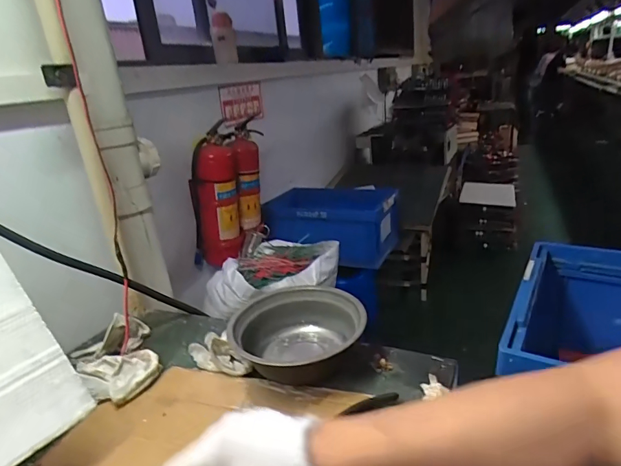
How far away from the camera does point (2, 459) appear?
1.348 feet

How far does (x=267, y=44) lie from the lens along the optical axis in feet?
6.858

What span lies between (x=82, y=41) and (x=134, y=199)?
31.6 cm

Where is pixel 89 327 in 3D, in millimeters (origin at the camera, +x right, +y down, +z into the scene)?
(-366, 157, 703)

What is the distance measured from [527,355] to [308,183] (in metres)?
2.395

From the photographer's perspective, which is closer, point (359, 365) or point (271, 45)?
point (359, 365)

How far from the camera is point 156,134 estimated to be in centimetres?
130.0

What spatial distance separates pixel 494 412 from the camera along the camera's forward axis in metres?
0.313

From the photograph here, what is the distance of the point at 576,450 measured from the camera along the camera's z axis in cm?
29.1

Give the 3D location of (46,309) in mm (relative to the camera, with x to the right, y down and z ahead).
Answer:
(-416, 120, 669)

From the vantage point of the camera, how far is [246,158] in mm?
1445

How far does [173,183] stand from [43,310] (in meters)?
0.751

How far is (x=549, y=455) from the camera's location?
0.970ft

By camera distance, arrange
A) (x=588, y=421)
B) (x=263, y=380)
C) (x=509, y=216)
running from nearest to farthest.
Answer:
(x=588, y=421) → (x=263, y=380) → (x=509, y=216)

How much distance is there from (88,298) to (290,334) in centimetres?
32.8

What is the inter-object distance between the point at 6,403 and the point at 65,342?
28.8cm

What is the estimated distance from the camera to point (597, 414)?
11.31 inches

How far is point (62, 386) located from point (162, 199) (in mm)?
959

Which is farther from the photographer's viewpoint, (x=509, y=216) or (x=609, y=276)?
(x=509, y=216)

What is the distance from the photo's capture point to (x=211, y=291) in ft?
3.622

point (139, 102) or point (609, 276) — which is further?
point (139, 102)

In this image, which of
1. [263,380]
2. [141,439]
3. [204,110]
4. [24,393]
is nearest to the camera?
[24,393]

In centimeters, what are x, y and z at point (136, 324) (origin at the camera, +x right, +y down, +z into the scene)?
(-28.7, 15.1, 69.8)
